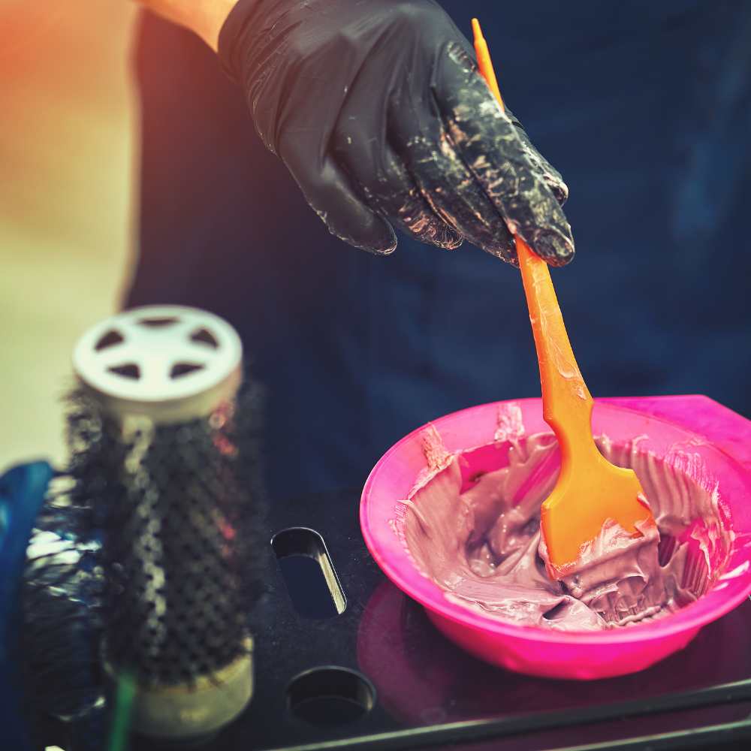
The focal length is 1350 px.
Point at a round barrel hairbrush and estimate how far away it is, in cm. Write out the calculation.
Pixel: (168, 513)
Opposite edges: (150, 309), (186, 738)
Apparent size = sqrt((186 - 150)^2 + (738 - 309)^2) = 431 px
True size ≈ 11.6 cm
Depth = focal length * true size / apparent size = 1350 * 11.6 / 431 = 36.3 cm
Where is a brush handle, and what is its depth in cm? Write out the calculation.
Pixel: (547, 324)
Opposite edges: (475, 18), (580, 453)
Apparent size = sqrt((580 - 475)^2 + (453 - 18)^2) = 447 px
True size ≈ 15.9 cm
Depth = focal length * true size / apparent size = 1350 * 15.9 / 447 = 48.0 cm
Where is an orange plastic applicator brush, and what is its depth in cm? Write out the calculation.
Pixel: (569, 416)
Opposite edges: (475, 18), (595, 536)
Apparent size = sqrt((595 - 475)^2 + (536 - 18)^2) = 532 px
True size ≈ 19.1 cm
Depth = focal length * true size / apparent size = 1350 * 19.1 / 532 = 48.5 cm
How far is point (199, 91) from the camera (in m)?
0.621
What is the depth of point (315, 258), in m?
0.627
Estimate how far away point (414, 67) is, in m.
0.472
